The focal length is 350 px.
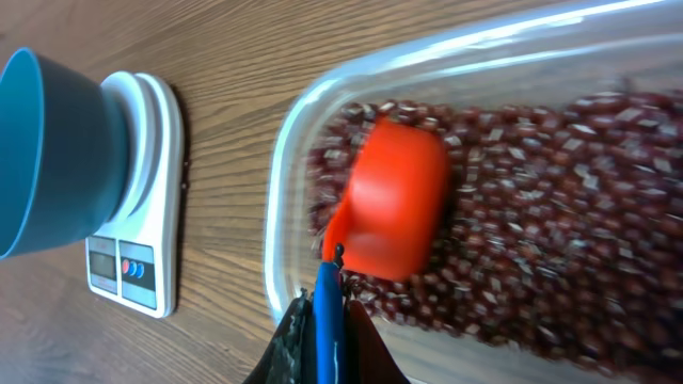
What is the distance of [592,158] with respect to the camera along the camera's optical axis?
0.116 m

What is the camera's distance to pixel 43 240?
0.251 meters

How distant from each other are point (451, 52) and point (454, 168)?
0.162ft

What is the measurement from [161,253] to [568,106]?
0.959ft

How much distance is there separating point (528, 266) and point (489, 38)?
8.1cm

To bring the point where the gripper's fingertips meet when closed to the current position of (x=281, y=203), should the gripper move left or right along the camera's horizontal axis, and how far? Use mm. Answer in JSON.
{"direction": "left", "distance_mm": 23}

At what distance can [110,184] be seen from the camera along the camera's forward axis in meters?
0.269

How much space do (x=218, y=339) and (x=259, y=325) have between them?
49 millimetres

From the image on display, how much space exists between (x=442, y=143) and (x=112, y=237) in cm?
33.0

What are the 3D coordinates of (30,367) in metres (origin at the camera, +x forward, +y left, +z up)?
(0.494, 0.442, -0.254)

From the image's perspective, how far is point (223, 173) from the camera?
0.913 ft

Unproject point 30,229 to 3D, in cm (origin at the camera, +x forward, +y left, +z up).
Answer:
(23.6, 21.2, -2.7)

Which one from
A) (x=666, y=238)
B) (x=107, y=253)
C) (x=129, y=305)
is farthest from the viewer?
(x=107, y=253)

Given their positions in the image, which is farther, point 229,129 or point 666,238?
point 229,129

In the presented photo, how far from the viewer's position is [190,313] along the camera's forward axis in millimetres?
289

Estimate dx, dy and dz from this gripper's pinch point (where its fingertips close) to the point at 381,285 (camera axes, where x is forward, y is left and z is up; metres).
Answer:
(0.060, -0.019, -0.008)

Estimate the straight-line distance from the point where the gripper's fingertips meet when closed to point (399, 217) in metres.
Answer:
0.045

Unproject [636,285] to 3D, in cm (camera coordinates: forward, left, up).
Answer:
(11.1, -9.6, -3.1)

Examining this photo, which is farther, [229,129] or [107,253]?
[107,253]

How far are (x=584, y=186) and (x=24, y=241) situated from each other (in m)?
0.330

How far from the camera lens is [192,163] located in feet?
0.997

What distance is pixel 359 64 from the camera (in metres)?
0.121

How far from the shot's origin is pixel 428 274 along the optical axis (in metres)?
0.145

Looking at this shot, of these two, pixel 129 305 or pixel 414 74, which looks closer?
pixel 414 74

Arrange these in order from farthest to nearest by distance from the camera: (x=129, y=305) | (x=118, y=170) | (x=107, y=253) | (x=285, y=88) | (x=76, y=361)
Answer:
1. (x=76, y=361)
2. (x=107, y=253)
3. (x=129, y=305)
4. (x=118, y=170)
5. (x=285, y=88)

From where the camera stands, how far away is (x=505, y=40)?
0.101 meters

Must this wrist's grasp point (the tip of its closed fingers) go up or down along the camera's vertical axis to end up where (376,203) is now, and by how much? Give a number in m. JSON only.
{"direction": "up", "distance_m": 0.030}
